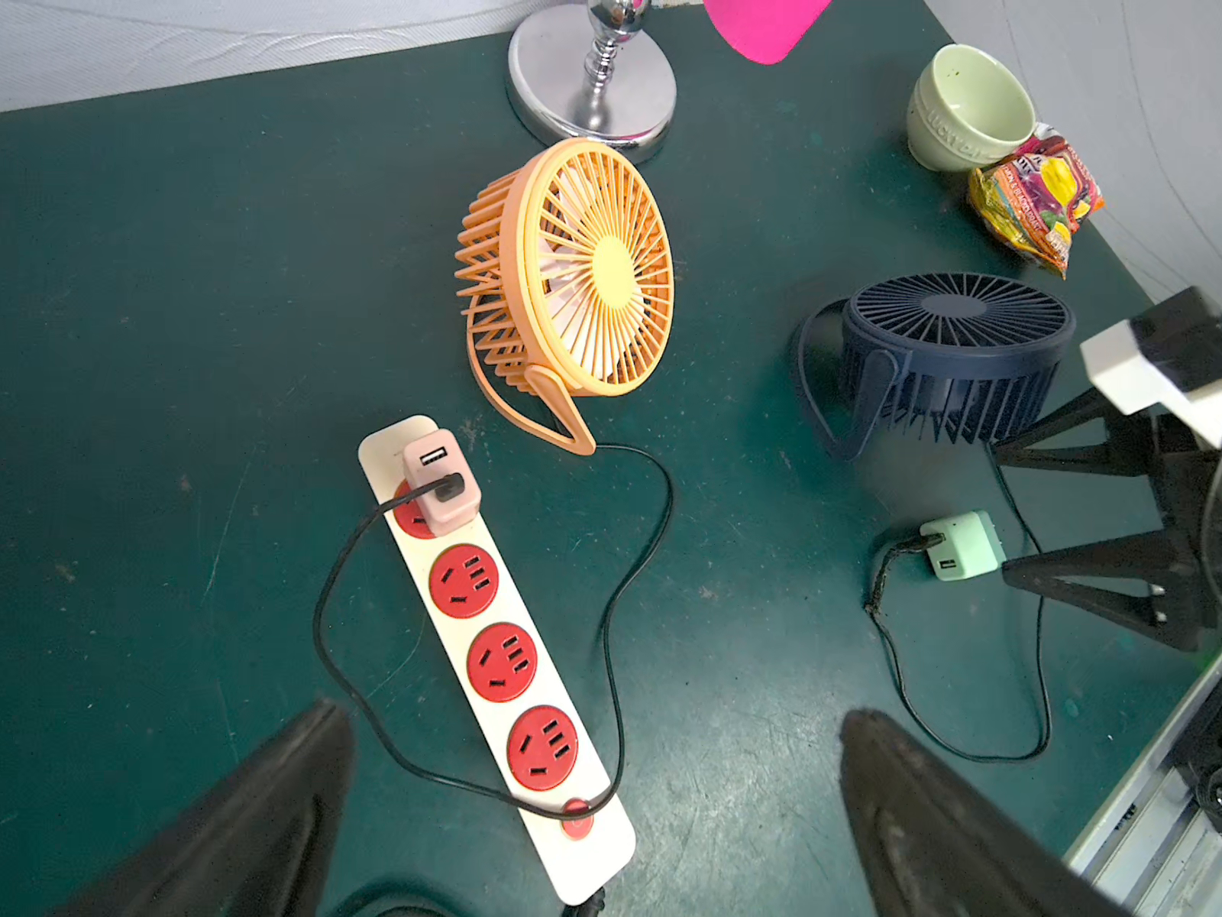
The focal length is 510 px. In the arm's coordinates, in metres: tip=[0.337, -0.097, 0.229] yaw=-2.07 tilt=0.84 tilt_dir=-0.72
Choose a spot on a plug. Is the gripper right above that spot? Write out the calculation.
Plug: at (434, 460)
Spot straight below the gripper: (512, 677)
Offset right in the picture: about -0.045 m
Offset up in the picture: about 0.091 m
Picture right, in the arm's axes = (cos(yaw), sin(yaw)) = (cos(-2.07), sin(-2.07)) = (-0.479, -0.878)
Picture up, in the arm's axes = (-sin(yaw), cos(yaw)) = (0.878, -0.479)
Move = offset right * picture right + offset up * picture up = -0.045 * (-0.479, -0.878) + 0.091 * (0.878, -0.479) = (0.101, -0.004) m
Target = tip + move = (0.337, -0.097) + (0.101, -0.004) = (0.438, -0.101) m
Distance to move = sqrt(0.101^2 + (-0.004)^2) = 0.101 m
Lined up (within 0.02 m)? 0.101 >= 0.02, so no
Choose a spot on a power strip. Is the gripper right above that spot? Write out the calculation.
Power strip: at (485, 625)
Spot straight below the gripper: (512, 677)
Offset right in the picture: about -0.015 m
Offset up in the picture: about 0.024 m
Picture right, in the arm's axes = (cos(yaw), sin(yaw)) = (cos(-2.07), sin(-2.07)) = (-0.479, -0.878)
Picture up, in the arm's axes = (-sin(yaw), cos(yaw)) = (0.878, -0.479)
Move = offset right * picture right + offset up * picture up = -0.015 * (-0.479, -0.878) + 0.024 * (0.878, -0.479) = (0.028, 0.002) m
Target = tip + move = (0.337, -0.097) + (0.028, 0.002) = (0.365, -0.095) m
Distance to move = sqrt(0.028^2 + 0.002^2) = 0.028 m
Lined up (within 0.02 m)? 0.028 >= 0.02, so no
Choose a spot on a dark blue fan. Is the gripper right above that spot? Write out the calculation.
Dark blue fan: at (953, 341)
Spot straight below the gripper: (512, 677)
Offset right in the picture: about 0.255 m
Offset up in the picture: about 0.179 m
Picture right, in the arm's axes = (cos(yaw), sin(yaw)) = (cos(-2.07), sin(-2.07)) = (-0.479, -0.878)
Picture up, in the arm's axes = (-sin(yaw), cos(yaw)) = (0.878, -0.479)
Move = offset right * picture right + offset up * picture up = 0.255 * (-0.479, -0.878) + 0.179 * (0.878, -0.479) = (0.035, -0.310) m
Target = tip + move = (0.337, -0.097) + (0.035, -0.310) = (0.372, -0.407) m
Distance to move = sqrt(0.035^2 + (-0.310)^2) = 0.312 m
Lined up (within 0.02 m)? 0.312 >= 0.02, so no
